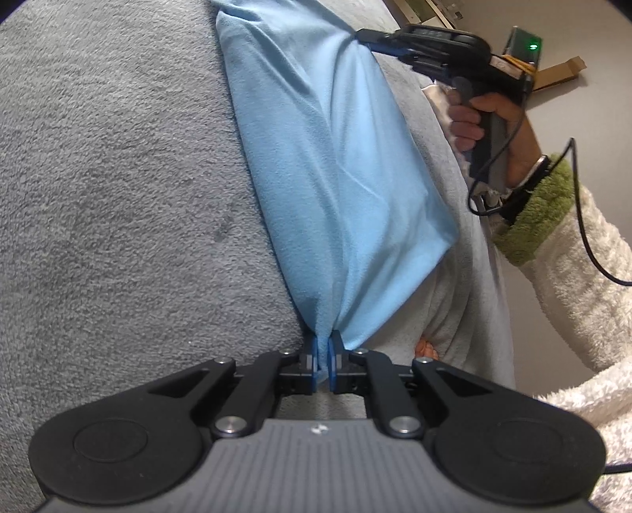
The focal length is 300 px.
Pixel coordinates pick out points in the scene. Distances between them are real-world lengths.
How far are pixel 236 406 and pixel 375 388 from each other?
1.48 inches

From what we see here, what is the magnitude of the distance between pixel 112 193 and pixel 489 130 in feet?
0.978

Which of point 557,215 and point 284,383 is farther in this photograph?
point 557,215

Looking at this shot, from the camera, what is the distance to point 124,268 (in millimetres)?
99

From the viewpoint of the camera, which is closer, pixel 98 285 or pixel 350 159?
pixel 98 285

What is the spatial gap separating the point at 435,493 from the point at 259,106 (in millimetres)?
177

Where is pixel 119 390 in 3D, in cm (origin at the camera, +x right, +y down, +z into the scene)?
(-7.8, 4.8, 9.0)

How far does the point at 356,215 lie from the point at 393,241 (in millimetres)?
38

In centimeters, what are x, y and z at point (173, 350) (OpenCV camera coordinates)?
(-6.1, 3.5, 11.1)

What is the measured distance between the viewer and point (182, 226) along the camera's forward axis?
12.2 cm

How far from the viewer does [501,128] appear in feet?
0.724

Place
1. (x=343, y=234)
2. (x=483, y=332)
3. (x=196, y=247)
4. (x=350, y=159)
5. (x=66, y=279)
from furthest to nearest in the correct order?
(x=483, y=332) > (x=350, y=159) > (x=343, y=234) > (x=196, y=247) > (x=66, y=279)

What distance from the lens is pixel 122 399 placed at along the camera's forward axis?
0.197 feet

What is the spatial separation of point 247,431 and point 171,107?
0.145 meters

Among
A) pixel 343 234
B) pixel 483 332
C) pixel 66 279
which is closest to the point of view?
pixel 66 279

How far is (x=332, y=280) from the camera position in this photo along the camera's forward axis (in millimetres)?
159

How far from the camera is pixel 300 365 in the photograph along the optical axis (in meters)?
0.106

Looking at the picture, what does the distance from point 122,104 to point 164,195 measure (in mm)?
51

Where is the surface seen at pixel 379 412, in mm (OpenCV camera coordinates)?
(15, 35, 64)

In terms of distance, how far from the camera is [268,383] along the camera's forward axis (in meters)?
0.080

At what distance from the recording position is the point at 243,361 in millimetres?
138

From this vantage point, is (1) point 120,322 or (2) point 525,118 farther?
(2) point 525,118

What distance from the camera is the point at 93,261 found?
0.089m
